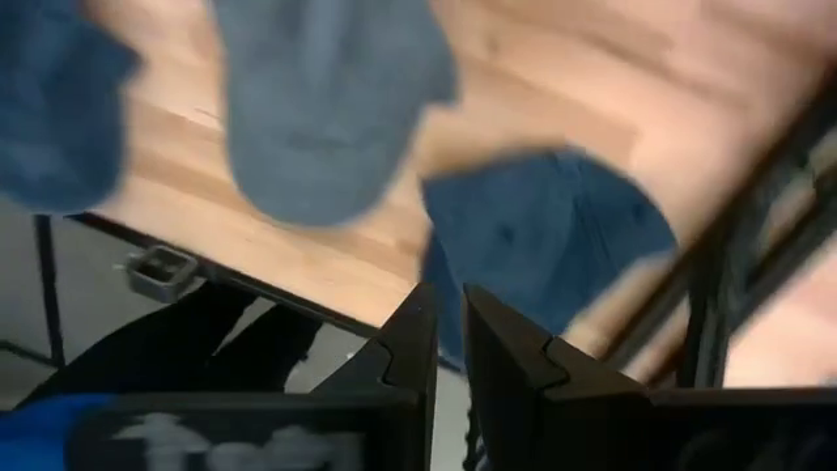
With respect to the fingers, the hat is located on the right.
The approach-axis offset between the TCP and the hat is 23.6 cm.
